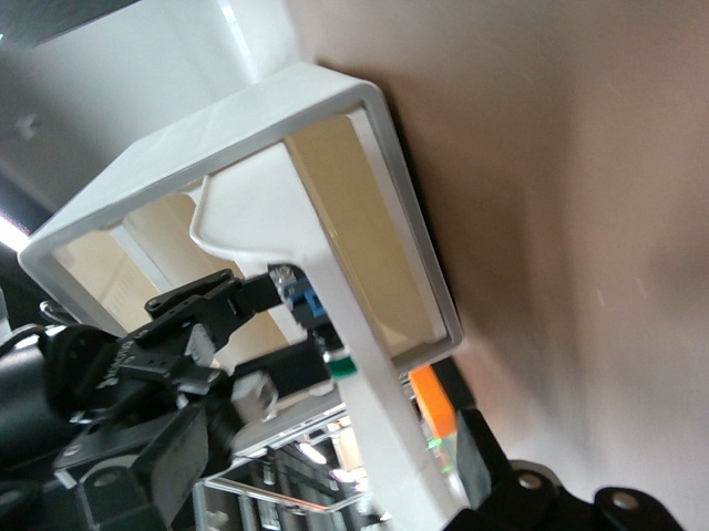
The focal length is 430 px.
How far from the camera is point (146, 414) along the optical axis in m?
0.22

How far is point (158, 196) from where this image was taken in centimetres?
30.8

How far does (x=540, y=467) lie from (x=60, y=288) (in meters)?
0.41

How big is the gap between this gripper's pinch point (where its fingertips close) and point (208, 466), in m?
0.09

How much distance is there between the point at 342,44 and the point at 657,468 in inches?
15.35

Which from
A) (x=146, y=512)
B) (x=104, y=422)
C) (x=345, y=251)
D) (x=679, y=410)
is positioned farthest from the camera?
(x=345, y=251)

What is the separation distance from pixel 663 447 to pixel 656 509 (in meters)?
0.09

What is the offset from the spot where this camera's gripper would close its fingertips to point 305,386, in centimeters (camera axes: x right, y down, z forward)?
(-2.2, 0.9, 9.8)

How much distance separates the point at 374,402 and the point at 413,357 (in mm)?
213

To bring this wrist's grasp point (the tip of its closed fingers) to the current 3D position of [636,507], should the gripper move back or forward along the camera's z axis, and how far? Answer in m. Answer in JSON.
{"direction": "back", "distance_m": 0.071}

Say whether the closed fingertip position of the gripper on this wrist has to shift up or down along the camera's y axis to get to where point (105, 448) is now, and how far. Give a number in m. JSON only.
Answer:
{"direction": "down", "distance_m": 0.019}

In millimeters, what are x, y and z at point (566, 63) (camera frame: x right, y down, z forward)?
(60, -60, 123)

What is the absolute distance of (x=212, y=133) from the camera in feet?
1.24

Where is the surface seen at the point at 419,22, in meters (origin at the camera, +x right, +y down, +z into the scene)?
(0.030, -0.123, 0.212)

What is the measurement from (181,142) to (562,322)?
1.235ft

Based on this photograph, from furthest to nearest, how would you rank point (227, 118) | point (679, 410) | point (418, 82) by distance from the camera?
point (227, 118) > point (418, 82) > point (679, 410)

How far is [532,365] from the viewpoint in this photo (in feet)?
0.90

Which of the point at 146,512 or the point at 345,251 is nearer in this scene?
the point at 146,512

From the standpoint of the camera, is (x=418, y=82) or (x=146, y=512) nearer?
(x=146, y=512)

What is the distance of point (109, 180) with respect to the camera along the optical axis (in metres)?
0.39

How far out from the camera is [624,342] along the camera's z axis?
6.16 inches

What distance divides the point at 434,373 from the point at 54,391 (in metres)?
0.47

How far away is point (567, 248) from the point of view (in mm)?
167

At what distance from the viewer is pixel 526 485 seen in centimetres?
10.3

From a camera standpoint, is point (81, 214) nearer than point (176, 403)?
No

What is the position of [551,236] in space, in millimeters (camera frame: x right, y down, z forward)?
(80, -14, 176)

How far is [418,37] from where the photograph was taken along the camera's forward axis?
0.22m
